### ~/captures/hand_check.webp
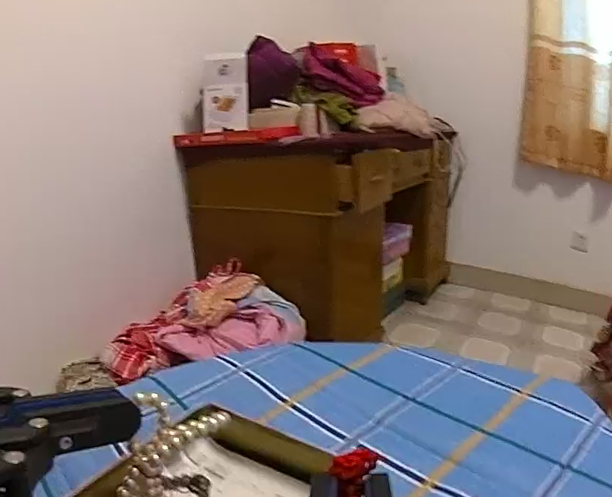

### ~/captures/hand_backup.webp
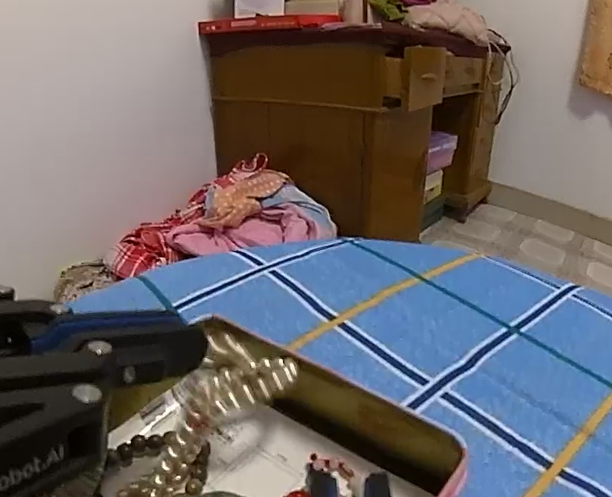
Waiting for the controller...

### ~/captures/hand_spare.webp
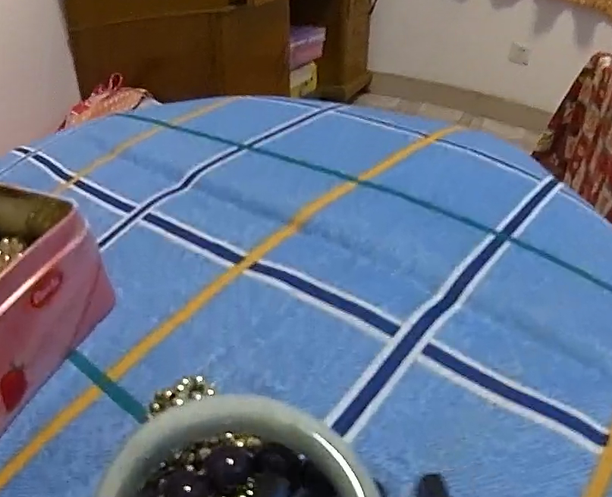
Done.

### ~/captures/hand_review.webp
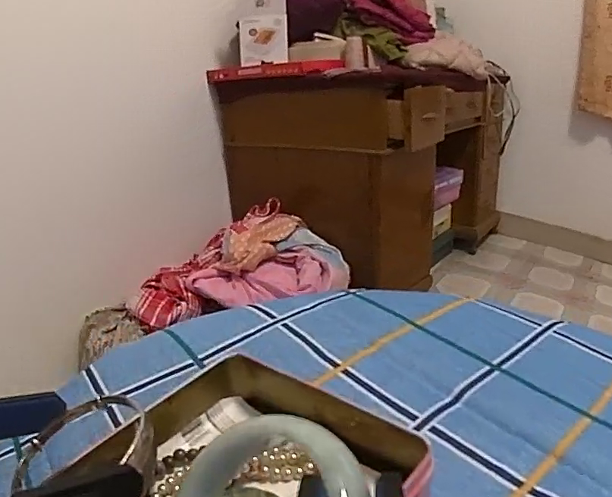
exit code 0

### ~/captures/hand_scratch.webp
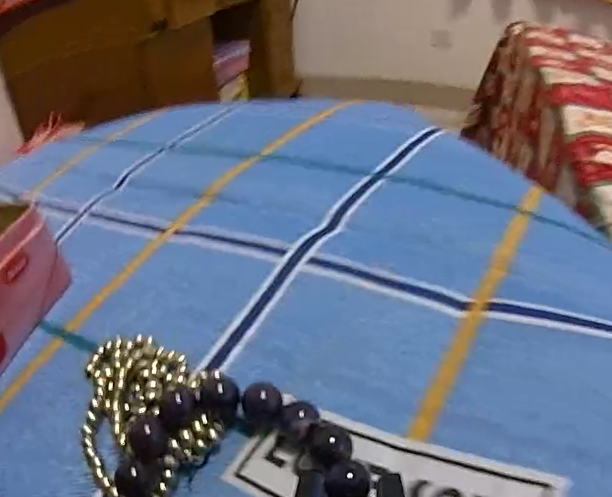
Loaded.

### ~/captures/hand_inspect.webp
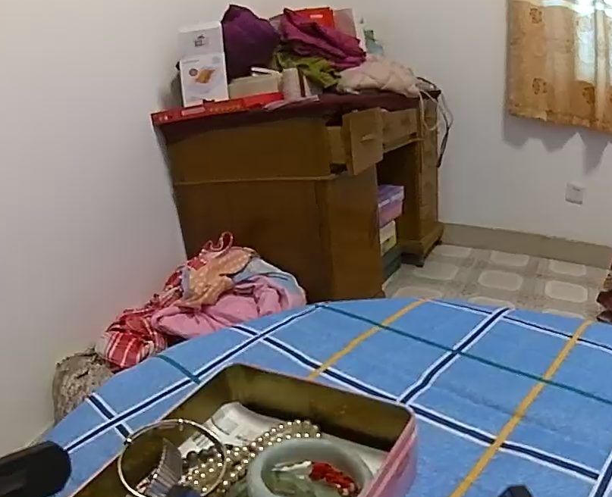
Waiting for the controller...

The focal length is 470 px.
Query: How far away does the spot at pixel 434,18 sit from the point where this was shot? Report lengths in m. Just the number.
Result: 1.95
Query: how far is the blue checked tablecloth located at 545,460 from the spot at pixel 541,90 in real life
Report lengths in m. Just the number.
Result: 1.97
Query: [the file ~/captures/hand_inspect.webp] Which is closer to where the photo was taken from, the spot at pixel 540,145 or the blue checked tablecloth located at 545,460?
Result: blue checked tablecloth located at 545,460
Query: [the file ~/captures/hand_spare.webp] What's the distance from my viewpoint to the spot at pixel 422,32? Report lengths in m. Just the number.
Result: 1.91
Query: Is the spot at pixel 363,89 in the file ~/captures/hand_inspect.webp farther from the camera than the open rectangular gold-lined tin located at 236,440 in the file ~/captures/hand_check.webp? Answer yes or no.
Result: yes
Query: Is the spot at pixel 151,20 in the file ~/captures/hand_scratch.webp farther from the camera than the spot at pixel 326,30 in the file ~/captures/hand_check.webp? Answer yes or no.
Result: no
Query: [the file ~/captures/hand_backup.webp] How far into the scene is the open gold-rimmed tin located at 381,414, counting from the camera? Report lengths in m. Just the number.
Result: 0.18
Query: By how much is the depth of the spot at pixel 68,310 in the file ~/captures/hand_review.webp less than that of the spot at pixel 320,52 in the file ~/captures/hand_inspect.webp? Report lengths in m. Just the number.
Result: 0.40
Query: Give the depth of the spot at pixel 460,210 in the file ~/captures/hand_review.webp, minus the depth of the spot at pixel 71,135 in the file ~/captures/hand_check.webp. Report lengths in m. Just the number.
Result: 0.77
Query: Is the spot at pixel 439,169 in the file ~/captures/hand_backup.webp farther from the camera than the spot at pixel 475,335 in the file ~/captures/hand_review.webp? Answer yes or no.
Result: yes
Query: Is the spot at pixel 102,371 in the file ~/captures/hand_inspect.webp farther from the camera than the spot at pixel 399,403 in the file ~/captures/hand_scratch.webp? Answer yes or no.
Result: yes
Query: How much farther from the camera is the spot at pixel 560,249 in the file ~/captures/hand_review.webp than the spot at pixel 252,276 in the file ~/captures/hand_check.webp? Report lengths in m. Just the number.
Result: 0.57
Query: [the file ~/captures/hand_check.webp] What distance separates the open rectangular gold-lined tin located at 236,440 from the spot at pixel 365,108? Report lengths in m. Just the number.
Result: 1.48
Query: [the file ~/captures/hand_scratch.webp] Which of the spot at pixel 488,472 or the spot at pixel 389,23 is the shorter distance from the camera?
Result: spot at pixel 488,472
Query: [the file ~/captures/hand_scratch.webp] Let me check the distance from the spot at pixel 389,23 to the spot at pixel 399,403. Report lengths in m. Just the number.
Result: 2.13
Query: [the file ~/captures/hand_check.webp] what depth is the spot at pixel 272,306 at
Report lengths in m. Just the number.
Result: 1.37
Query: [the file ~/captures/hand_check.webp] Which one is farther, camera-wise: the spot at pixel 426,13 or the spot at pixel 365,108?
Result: spot at pixel 426,13
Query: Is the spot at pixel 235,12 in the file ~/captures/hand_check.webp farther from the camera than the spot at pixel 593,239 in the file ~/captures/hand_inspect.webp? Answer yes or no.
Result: no
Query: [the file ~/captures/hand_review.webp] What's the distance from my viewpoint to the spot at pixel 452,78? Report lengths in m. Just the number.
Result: 1.37
